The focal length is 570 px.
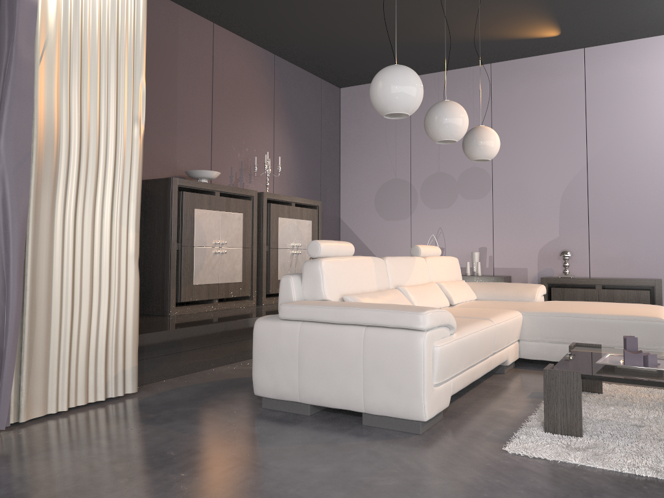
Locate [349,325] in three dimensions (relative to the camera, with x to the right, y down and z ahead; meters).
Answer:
(0.08, 0.49, 2.67)

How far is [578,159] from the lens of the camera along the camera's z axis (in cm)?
612

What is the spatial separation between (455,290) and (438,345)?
6.30ft

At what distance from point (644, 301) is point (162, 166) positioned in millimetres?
4559

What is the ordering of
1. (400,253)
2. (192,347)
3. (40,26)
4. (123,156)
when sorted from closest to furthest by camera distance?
(40,26) → (123,156) → (192,347) → (400,253)

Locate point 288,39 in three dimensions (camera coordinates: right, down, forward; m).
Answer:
(-0.45, -1.87, 5.93)

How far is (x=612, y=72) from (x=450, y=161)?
1.92 metres

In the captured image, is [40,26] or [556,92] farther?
[556,92]

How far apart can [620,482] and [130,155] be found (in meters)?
2.71

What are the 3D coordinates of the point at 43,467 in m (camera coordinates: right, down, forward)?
(-1.04, 0.89, 2.07)

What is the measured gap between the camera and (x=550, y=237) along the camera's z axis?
6224 mm

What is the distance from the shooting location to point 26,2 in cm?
251

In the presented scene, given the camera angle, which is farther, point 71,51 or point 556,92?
point 556,92

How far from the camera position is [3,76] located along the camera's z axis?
98.7 inches

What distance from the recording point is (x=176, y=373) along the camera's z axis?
3622 millimetres

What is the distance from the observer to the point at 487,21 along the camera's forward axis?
5.47 metres

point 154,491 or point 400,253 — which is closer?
point 154,491

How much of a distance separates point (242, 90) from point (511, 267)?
11.5 ft

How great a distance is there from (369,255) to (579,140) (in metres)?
2.78

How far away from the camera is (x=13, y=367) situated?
2.38m

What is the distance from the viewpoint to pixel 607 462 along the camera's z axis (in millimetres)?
2118

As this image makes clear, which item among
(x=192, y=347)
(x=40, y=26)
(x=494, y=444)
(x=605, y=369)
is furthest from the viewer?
(x=192, y=347)

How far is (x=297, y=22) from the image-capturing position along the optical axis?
5.50 m
